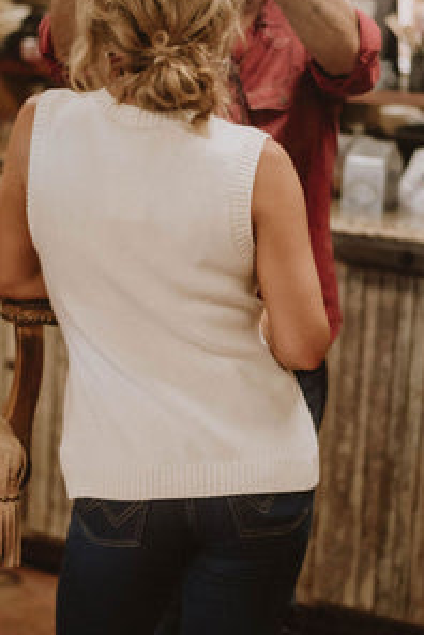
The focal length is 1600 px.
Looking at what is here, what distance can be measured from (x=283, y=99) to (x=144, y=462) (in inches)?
30.7

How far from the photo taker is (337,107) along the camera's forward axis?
8.26 feet

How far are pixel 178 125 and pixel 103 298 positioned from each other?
0.22 meters

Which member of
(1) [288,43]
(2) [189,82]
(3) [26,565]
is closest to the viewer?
(2) [189,82]

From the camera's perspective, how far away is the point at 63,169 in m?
1.85

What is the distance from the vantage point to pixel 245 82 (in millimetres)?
2476

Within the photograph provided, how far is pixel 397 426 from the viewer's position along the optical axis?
3.56 metres

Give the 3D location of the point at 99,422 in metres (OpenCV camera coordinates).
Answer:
(-0.13, 0.13, 1.91)

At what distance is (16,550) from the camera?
2.08 m

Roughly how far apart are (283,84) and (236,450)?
2.50 ft

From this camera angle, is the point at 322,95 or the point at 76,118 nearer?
the point at 76,118

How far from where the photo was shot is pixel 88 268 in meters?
1.85

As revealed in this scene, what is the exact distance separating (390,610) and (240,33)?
79.9 inches

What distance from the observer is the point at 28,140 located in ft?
6.27

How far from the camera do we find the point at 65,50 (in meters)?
2.39

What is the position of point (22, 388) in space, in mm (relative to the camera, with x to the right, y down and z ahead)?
(-268, 100, 2256)

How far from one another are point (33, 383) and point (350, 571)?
1.56 metres

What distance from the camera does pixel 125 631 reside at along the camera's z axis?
196 cm

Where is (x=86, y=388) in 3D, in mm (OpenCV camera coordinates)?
(-151, 85, 1931)

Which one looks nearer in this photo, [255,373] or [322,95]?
[255,373]

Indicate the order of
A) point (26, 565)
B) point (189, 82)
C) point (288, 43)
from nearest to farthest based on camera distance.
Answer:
point (189, 82) → point (288, 43) → point (26, 565)

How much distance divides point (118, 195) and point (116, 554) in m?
0.44
